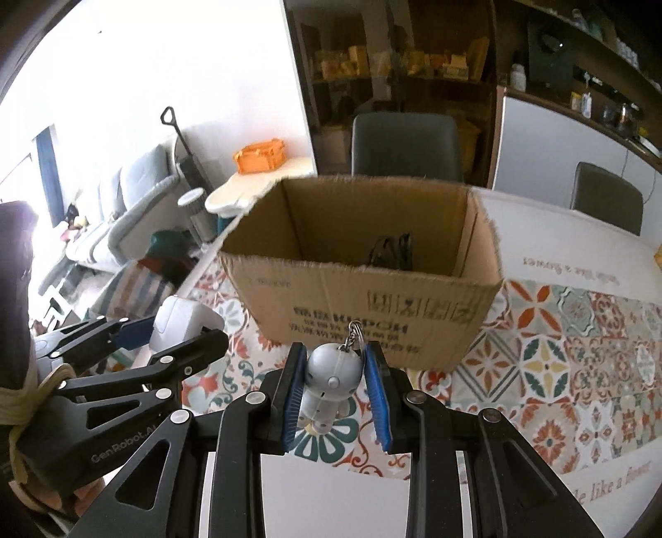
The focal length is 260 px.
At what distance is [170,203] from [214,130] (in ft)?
2.094

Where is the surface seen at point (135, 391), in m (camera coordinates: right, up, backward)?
(-0.088, -0.047, -0.079)

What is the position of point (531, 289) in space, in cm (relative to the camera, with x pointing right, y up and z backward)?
(30.2, -0.6, -30.9)

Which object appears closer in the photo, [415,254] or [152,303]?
[415,254]

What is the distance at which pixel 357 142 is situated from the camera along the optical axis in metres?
0.776

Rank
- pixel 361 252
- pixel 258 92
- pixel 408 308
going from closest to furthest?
pixel 408 308 < pixel 361 252 < pixel 258 92

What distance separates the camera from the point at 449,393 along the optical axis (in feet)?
0.789

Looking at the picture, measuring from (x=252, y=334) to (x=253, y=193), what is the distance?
107.2 cm

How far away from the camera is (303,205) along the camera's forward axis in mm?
314

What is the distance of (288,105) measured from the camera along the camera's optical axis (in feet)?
4.077

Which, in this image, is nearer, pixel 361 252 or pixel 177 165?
pixel 361 252

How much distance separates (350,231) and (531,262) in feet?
1.058

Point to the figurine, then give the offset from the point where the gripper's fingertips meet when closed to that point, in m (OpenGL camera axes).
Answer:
(333, 379), offset (-0.002, -0.002, 0.028)

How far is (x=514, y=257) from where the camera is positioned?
35.7 cm

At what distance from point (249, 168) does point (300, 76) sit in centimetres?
70.4

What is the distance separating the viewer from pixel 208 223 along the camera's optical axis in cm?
142.8

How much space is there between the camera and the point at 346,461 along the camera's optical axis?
0.689 feet

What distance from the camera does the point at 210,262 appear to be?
1.494 ft
